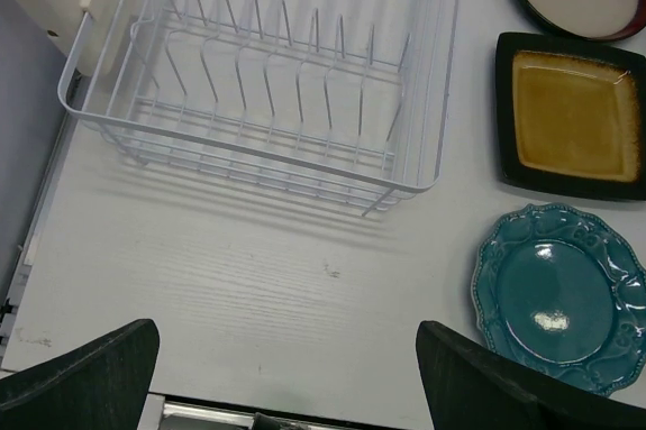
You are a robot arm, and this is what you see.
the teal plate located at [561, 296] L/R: Right
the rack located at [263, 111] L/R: Left
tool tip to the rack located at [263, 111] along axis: 35.5 cm
